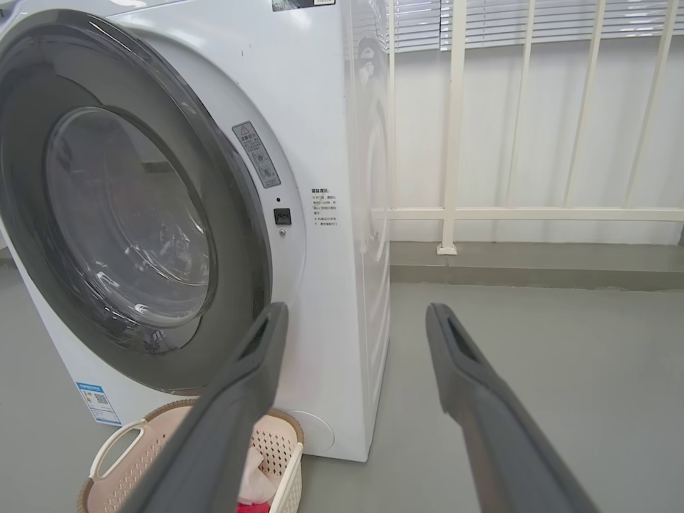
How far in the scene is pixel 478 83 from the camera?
1.290 m

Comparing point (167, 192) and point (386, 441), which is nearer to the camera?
point (167, 192)

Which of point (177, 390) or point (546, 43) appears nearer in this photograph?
point (177, 390)

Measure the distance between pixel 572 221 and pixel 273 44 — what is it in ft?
4.720

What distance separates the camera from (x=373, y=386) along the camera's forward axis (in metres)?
0.676

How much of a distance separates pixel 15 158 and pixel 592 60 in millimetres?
1489

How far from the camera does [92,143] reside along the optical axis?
513mm

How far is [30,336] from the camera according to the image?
3.957ft

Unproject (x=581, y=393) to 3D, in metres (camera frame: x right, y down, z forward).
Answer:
(0.552, 0.316, 0.770)

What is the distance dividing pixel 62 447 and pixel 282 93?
883 mm

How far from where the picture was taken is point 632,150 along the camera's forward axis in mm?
1230

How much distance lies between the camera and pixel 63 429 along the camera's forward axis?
0.780 metres

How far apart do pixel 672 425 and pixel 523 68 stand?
113.8cm

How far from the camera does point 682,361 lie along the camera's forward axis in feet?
2.746

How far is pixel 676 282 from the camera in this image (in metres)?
1.150

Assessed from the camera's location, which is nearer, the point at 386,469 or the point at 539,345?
the point at 386,469

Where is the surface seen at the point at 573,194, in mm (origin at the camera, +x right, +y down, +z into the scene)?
(876, -236, 1326)

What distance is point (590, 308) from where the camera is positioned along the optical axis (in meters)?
1.105

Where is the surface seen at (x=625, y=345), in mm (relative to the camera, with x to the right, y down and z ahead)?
(777, 242, 919)

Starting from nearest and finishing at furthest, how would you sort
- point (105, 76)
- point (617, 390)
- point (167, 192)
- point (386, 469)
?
point (105, 76) → point (167, 192) → point (386, 469) → point (617, 390)

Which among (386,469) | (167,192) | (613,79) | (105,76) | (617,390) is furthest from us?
(613,79)

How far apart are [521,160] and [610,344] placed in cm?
73.2

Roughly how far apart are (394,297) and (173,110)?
1.011m
